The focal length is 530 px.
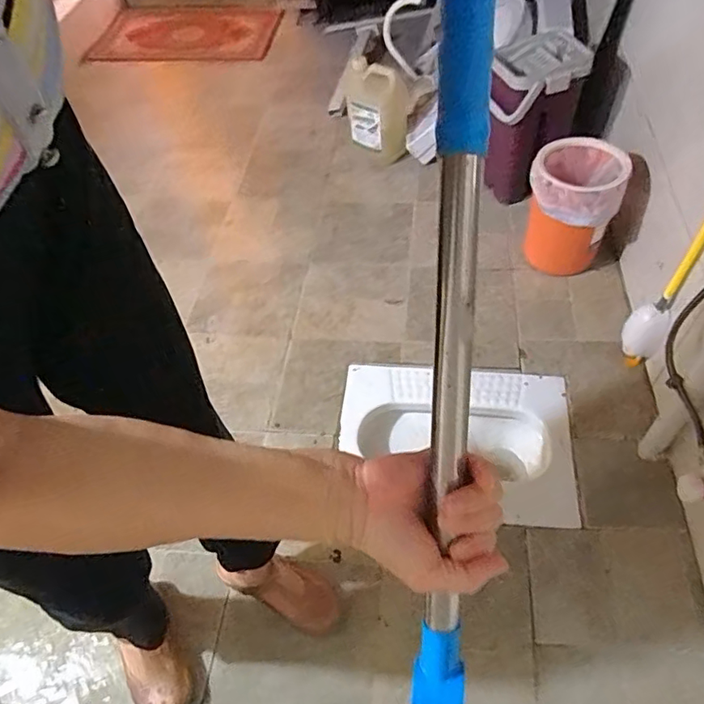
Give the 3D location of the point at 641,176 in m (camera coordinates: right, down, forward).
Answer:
(0.740, -0.434, 1.380)

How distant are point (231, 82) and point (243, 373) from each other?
1.555 meters

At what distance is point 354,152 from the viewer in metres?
1.859

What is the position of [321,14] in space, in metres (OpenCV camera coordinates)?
(-0.104, -1.295, 2.316)

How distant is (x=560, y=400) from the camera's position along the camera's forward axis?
4.061 ft

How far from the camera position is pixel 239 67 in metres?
2.381

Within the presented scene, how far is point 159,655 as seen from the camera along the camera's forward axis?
0.880 metres

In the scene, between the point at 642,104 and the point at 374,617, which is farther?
the point at 642,104

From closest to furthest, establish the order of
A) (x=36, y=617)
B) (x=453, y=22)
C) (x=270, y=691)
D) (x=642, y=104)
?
(x=453, y=22) < (x=270, y=691) < (x=36, y=617) < (x=642, y=104)

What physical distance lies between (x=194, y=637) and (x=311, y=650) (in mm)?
219

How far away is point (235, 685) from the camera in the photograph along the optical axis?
0.889 meters

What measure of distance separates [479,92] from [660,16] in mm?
1390

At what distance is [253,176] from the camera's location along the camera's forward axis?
71.62 inches

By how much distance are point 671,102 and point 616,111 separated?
384 millimetres

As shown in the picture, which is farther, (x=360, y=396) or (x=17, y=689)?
(x=360, y=396)

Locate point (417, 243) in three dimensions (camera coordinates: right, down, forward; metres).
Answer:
(0.222, -0.338, 1.786)

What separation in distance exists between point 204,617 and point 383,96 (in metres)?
1.528

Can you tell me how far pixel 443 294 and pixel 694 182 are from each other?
1022 millimetres

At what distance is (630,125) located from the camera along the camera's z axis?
1.479 metres

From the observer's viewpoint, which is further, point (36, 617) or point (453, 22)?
point (36, 617)

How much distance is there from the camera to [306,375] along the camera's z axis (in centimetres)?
134.3

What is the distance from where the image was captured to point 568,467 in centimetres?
112.5

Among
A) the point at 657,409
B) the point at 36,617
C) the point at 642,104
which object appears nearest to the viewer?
the point at 36,617
